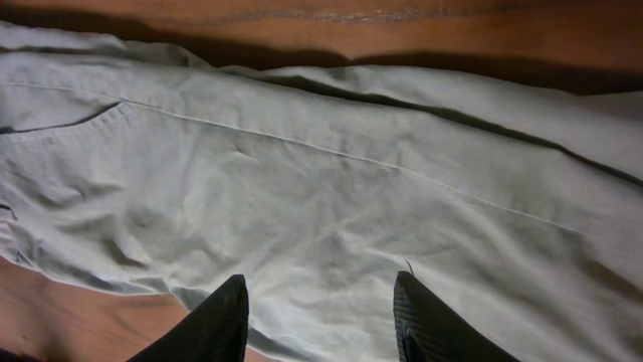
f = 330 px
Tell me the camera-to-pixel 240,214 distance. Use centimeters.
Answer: About 22.5 centimeters.
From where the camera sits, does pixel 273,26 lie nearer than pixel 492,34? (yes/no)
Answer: No.
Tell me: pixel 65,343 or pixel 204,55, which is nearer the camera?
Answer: Pixel 204,55.
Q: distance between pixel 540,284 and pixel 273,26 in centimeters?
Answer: About 20.1 centimeters.
